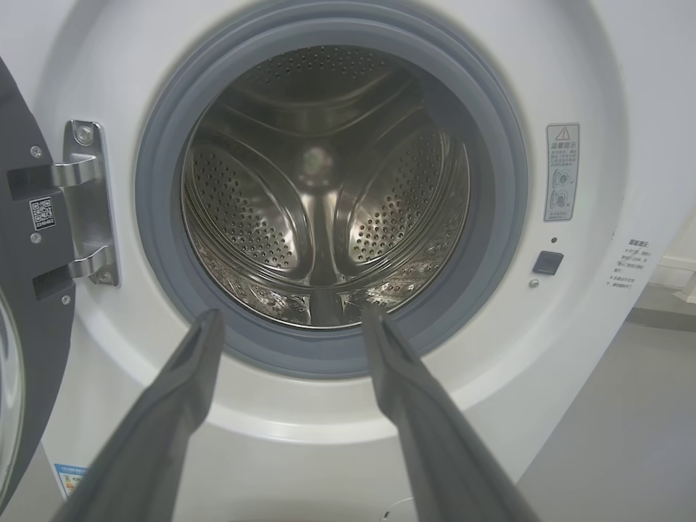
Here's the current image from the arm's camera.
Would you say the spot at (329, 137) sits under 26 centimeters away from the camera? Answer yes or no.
no
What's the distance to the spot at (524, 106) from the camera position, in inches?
11.5 inches
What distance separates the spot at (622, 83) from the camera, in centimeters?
27.6 centimeters
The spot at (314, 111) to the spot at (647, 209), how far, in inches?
16.8 inches
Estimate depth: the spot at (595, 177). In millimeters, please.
319 millimeters
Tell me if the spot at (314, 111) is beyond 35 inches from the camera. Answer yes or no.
no
